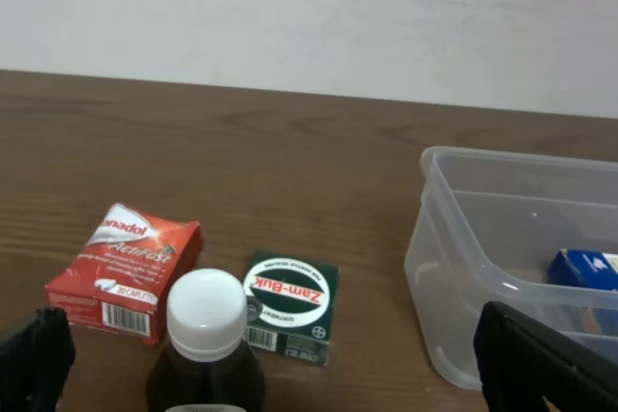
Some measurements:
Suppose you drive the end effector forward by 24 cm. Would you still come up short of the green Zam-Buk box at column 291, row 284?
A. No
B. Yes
A.
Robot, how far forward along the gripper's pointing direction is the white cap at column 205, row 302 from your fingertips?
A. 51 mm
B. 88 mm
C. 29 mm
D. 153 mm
A.
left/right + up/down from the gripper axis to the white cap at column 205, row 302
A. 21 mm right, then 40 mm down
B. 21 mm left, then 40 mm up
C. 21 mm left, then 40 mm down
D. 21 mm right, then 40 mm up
C.
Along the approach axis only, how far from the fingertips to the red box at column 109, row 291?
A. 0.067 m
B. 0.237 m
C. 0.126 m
C.
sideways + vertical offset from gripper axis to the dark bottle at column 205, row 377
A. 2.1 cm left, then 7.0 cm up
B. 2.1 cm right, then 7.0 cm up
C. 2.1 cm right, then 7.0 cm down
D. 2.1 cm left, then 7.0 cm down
D.
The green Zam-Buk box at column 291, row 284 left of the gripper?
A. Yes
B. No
B.
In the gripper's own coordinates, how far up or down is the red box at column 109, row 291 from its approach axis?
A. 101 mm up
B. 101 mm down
B.
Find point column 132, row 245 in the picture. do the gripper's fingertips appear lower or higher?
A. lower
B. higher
A.
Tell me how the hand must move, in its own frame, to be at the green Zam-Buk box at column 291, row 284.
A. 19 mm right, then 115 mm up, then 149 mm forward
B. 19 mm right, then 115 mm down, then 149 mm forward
B.
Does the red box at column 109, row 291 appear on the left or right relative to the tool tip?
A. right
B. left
B.
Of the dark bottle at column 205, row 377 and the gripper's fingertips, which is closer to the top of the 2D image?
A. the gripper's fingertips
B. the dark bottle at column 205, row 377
A.
